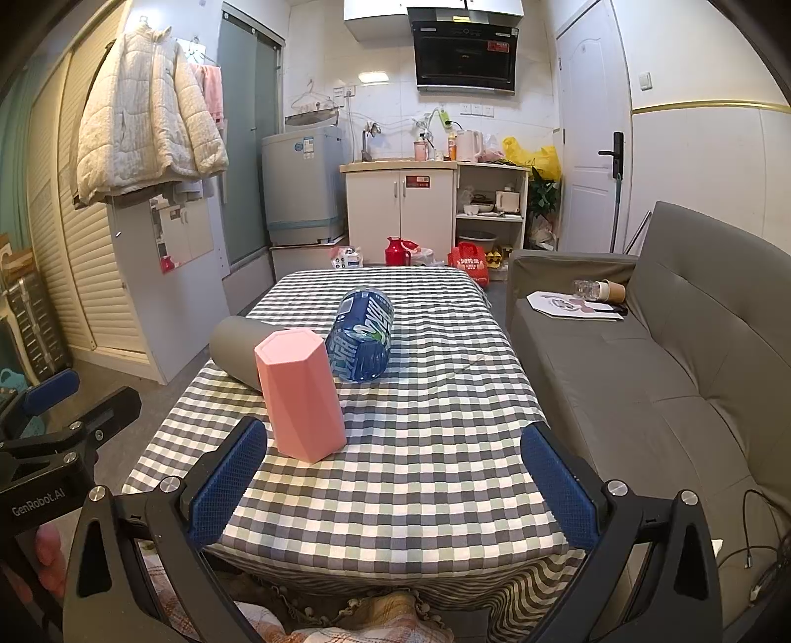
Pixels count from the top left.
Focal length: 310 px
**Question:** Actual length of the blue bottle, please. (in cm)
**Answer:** 10.8

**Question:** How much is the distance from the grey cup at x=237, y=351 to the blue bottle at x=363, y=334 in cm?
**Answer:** 13.1

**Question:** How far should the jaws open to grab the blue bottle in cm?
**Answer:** 6.1

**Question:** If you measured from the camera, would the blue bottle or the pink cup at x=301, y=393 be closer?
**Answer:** pink cup

